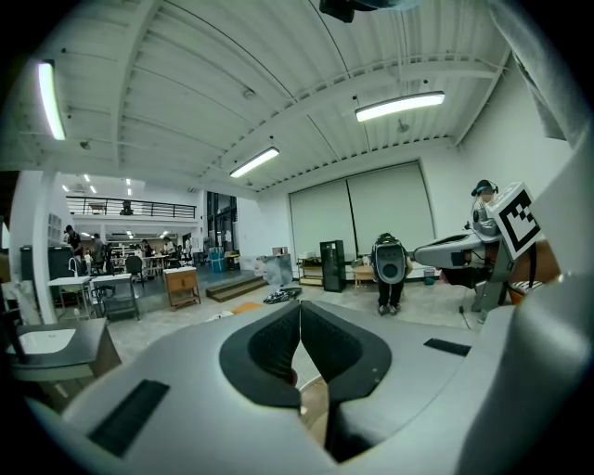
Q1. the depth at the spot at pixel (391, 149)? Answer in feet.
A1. 8.0

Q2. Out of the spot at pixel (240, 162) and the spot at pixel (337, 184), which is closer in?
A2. spot at pixel (240, 162)

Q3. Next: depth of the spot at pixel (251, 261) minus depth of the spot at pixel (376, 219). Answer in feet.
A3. 5.3

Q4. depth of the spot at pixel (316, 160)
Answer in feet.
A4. 10.0

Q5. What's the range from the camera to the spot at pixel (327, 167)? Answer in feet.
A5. 10.8

